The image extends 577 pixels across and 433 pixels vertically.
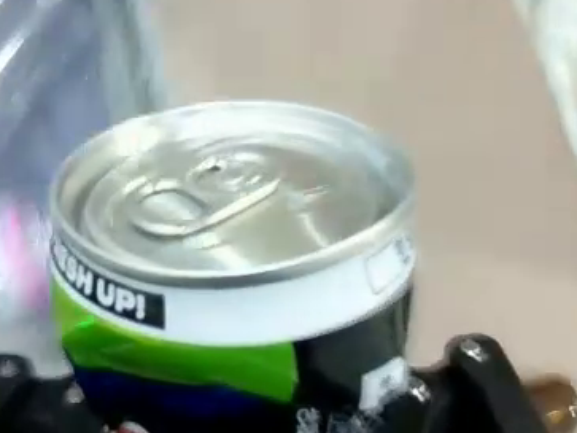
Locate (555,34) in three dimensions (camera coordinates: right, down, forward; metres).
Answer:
(0.250, -0.160, 0.477)

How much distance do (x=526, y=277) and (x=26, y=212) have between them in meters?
0.336

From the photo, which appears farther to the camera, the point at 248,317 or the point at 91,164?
the point at 91,164

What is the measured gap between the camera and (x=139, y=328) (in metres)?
0.090

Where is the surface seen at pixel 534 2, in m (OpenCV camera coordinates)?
(0.237, -0.194, 0.487)

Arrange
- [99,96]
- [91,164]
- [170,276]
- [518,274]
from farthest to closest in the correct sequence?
[518,274]
[99,96]
[91,164]
[170,276]

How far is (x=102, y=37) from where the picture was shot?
33.6cm

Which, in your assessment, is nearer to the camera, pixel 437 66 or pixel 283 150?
pixel 283 150

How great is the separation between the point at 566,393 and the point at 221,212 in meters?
0.336

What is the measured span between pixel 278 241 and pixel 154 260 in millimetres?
20

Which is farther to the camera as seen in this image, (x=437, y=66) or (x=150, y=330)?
(x=437, y=66)

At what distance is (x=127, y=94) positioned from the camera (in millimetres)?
323

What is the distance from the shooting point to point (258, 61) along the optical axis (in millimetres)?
375

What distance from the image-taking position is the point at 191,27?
36.7 cm

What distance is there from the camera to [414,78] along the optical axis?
1.329 ft

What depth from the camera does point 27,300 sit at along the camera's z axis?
10.17 inches

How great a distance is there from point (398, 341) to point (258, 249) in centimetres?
3.2

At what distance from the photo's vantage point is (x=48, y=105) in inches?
12.88

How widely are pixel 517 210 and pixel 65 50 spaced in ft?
1.097

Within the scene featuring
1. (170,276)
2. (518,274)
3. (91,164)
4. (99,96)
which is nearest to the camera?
(170,276)

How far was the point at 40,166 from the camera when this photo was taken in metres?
0.321

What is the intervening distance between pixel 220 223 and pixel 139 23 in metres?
0.190

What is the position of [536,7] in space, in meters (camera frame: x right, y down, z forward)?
(0.237, -0.189, 0.485)
